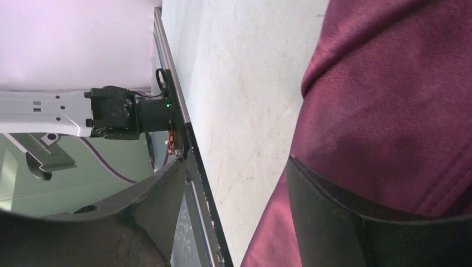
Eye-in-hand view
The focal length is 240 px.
L/R of the cloth at x=382, y=136 w.r.t. gripper = Right.
